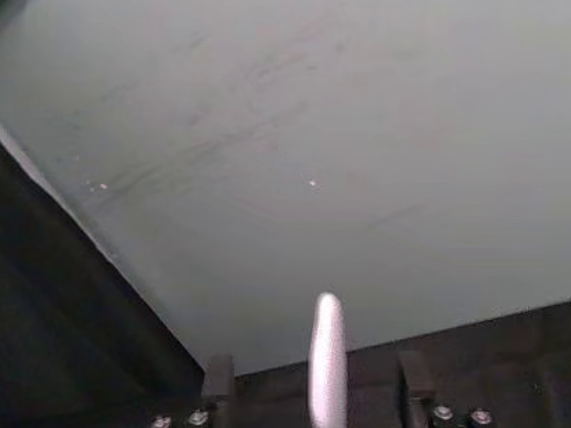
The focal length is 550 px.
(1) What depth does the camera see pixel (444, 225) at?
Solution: About 71.1 centimetres from the camera.
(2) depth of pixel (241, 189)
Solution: Estimated at 78.2 centimetres.
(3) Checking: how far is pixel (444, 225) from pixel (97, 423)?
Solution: I get 47.4 centimetres.
